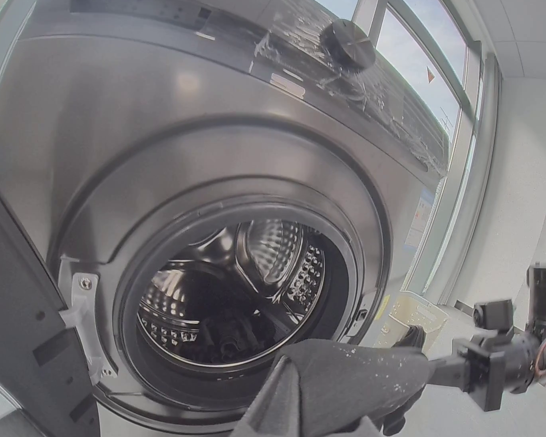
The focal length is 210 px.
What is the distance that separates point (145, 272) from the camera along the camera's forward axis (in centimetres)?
16.1

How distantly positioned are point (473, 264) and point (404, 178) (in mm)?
2231

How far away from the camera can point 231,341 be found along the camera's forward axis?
1.192 feet

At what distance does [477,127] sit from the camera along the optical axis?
1368mm

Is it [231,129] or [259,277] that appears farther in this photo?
[259,277]

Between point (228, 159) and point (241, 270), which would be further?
point (241, 270)

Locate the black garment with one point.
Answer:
(351,373)

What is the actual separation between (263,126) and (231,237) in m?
0.36

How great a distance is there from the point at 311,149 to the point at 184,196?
0.13 meters

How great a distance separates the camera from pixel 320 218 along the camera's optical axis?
0.727 ft

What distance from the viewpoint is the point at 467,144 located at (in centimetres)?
142.0

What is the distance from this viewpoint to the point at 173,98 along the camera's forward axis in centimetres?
13.6

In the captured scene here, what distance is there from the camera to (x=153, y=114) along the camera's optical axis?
13.4 cm

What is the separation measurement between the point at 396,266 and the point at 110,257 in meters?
0.39

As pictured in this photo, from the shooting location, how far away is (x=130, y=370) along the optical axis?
16.7cm

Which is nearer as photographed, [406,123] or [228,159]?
[228,159]

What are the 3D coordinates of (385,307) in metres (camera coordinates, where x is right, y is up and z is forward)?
(0.211, -0.165, 0.331)

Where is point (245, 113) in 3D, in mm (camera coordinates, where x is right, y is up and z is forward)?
(-23, 85, 161)
